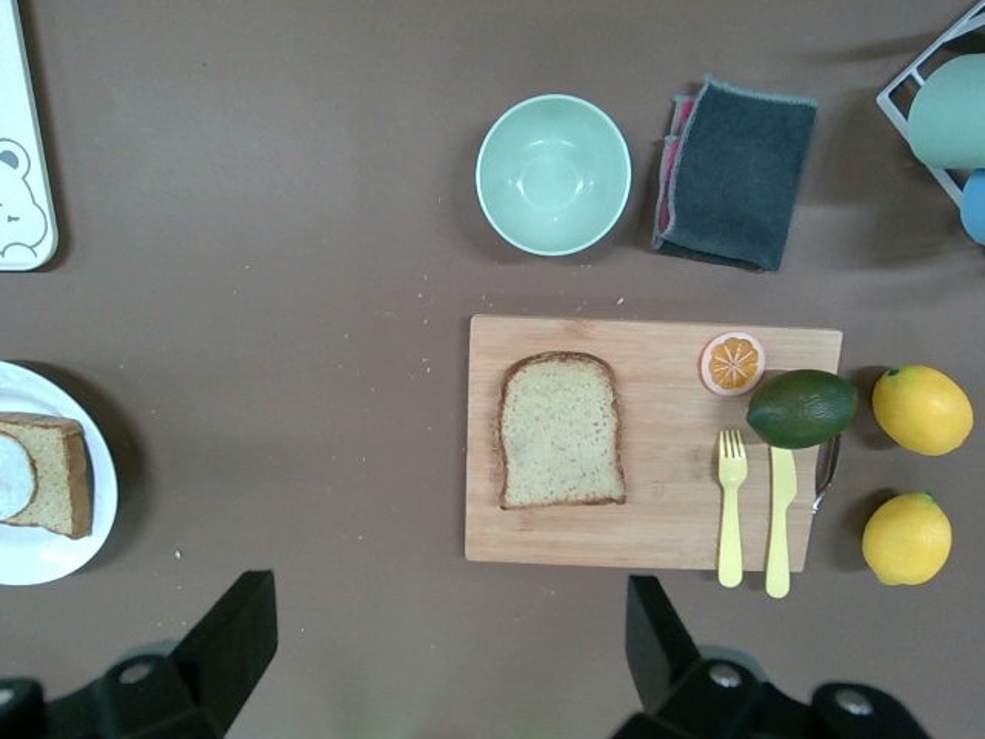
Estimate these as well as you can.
(1) Please work out how wide the orange slice is.
1. 5.5 centimeters
2. 3.6 centimeters
Solution: 1.
(2) How far is the white plate located at 36,555 from me, looking through this camera?
1. 18.1 centimeters
2. 57.7 centimeters
3. 32.3 centimeters
4. 103.1 centimeters
Solution: 2.
(3) Work out how far the wooden cutting board located at 665,530 is from the yellow fork located at 733,470.
1. 8.6 centimeters
2. 14.0 centimeters
Solution: 1.
